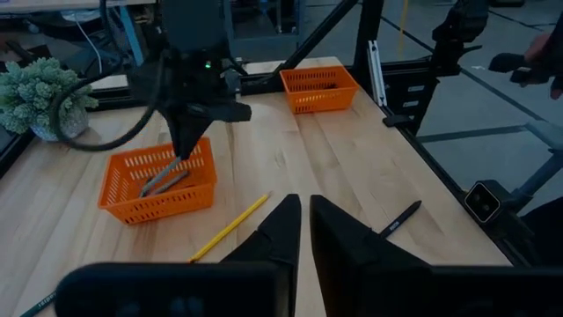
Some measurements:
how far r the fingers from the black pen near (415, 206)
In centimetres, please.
37.2 centimeters.
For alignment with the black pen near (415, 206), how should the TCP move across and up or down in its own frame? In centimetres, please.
Right 18.8 centimeters, down 15.4 centimeters.
